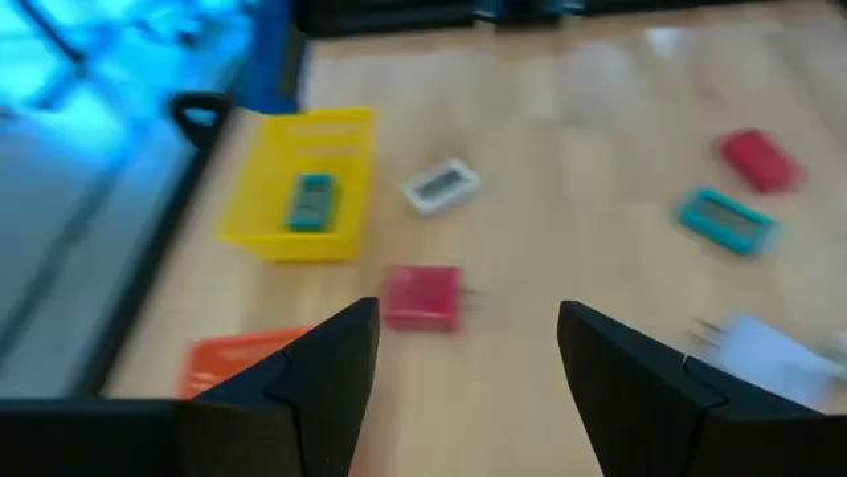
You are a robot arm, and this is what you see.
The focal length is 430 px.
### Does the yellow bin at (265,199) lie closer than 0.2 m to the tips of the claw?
No.

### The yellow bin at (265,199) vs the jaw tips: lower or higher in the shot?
Higher.

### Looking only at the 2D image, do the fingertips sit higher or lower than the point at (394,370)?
Higher.

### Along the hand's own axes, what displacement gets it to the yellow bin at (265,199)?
Left: 0.166 m, then down: 0.045 m, then forward: 0.300 m.

